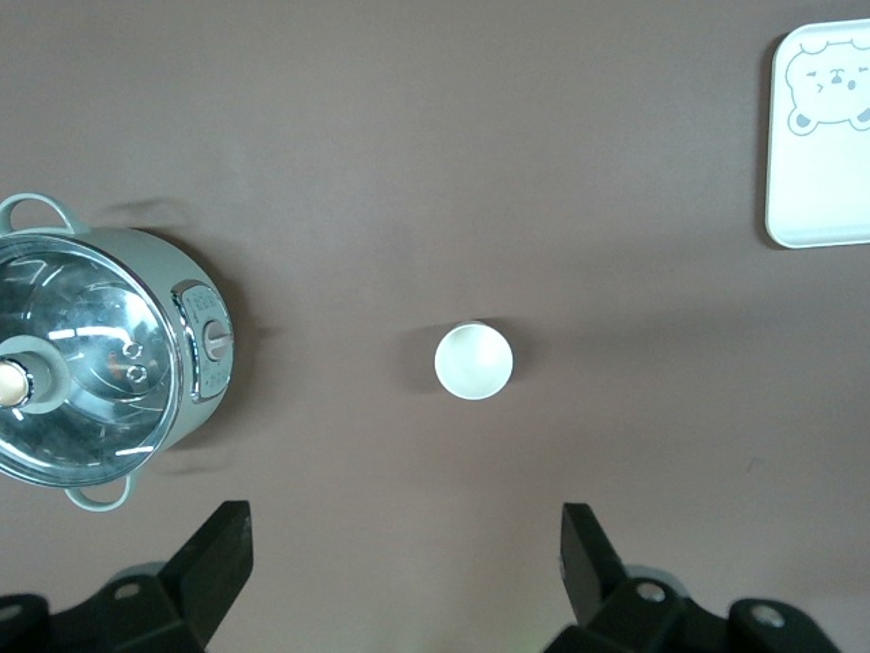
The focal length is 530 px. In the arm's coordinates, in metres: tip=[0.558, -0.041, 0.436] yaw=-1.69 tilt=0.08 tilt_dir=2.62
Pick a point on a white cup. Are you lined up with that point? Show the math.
White cup: at (472, 357)
Going straight down, the gripper lands at: (441, 325)
Error right in the picture ≈ 0.034 m
Error up in the picture ≈ -0.032 m
Picture right, in the arm's axes = (cos(yaw), sin(yaw)) = (cos(-1.69), sin(-1.69)) = (-0.119, -0.993)
Picture up, in the arm's axes = (-sin(yaw), cos(yaw)) = (0.993, -0.119)
Move = error right × picture right + error up × picture up = 0.034 × (-0.119, -0.993) + (-0.032) × (0.993, -0.119) = (-0.036, -0.030) m
Goal = tip + move = (0.558, -0.041) + (-0.036, -0.030) = (0.522, -0.071) m
Distance to move = √((-0.036)² + (-0.030)²) = 0.047 m
Lined up (within 0.02 m)? 0.047 ≥ 0.02, so no
